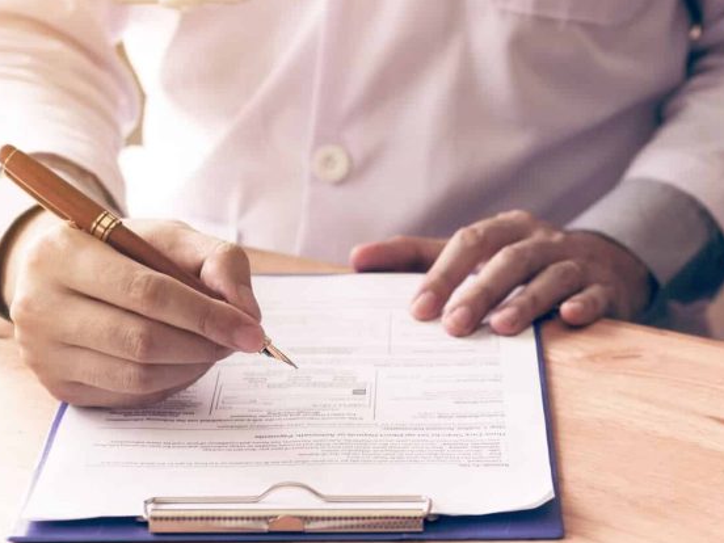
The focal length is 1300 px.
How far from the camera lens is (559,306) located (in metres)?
0.98

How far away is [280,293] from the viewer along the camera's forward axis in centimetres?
101

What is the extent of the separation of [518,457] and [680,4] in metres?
0.74

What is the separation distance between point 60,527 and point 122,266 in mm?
177

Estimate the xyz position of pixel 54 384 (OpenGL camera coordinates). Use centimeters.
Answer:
(-19, -7, -84)

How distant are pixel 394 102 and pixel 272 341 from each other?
43 centimetres

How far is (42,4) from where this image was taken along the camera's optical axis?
1255 millimetres

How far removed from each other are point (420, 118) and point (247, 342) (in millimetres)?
516

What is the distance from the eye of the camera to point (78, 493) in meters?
0.73

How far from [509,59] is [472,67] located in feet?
0.13

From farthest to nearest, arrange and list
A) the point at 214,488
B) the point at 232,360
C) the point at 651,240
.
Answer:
the point at 651,240, the point at 232,360, the point at 214,488

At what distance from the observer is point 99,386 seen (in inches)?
32.4

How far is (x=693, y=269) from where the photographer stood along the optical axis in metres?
1.21

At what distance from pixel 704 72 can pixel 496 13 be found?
26 centimetres

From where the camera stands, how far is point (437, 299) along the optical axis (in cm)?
96

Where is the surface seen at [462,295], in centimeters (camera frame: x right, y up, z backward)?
(7, -2, -95)

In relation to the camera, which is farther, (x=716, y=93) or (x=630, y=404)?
(x=716, y=93)

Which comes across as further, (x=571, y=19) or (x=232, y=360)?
(x=571, y=19)

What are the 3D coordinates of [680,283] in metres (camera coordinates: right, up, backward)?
(0.30, -0.01, -1.23)

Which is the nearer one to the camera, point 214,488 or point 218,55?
point 214,488

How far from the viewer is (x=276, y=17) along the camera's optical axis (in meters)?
1.26

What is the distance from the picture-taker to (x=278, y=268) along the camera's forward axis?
3.56 feet

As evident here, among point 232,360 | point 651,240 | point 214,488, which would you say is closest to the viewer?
point 214,488
